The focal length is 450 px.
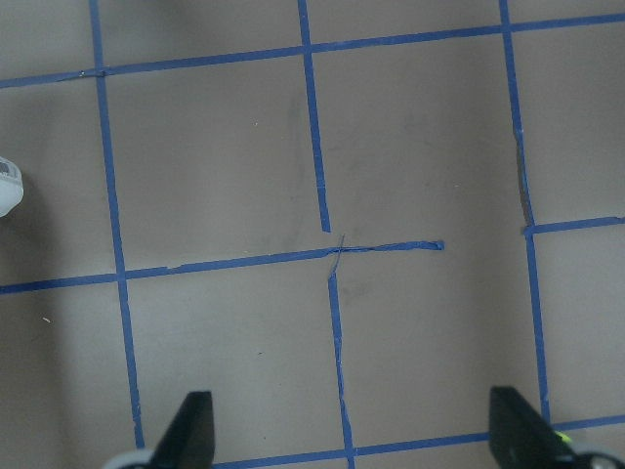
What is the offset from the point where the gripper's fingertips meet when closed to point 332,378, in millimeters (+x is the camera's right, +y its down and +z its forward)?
(10, 113, 381)

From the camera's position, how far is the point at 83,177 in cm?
53.2

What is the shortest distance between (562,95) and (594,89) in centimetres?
3.8

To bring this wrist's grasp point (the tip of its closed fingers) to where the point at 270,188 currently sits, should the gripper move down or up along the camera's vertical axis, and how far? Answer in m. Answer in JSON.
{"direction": "up", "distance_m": 0.114}

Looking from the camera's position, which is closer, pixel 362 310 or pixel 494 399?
pixel 494 399

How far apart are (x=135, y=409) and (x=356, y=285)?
0.993 ft

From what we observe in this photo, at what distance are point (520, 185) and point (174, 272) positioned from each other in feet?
1.387

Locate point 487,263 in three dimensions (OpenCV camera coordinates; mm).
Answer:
(207, 33, 540)

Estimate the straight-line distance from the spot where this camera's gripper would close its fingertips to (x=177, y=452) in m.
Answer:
0.067

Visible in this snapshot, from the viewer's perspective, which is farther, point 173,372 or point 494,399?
point 173,372

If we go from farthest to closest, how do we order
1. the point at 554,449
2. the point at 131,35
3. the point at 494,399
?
the point at 131,35 > the point at 494,399 > the point at 554,449

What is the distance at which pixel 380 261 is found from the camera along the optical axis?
53.9 cm

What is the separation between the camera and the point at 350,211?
0.537 m

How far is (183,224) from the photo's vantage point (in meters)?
0.535

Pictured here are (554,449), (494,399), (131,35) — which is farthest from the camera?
(131,35)

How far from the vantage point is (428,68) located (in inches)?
21.02

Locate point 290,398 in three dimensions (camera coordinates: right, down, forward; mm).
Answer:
(-28, 194, 542)

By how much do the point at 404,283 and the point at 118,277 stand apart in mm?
339

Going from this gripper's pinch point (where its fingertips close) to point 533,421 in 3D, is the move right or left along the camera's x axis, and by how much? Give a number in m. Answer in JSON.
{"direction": "right", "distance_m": 0.046}

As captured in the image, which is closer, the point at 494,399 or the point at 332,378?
the point at 494,399

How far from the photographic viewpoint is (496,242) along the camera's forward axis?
540 mm

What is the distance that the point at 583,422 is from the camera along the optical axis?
547mm

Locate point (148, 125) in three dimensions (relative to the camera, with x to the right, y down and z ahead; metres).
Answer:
(-0.193, -0.129, 0.531)

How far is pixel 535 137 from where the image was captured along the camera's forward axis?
537 mm

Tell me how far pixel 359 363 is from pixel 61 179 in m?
0.415

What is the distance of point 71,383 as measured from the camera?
53.7 centimetres

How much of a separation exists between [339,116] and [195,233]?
8.57 inches
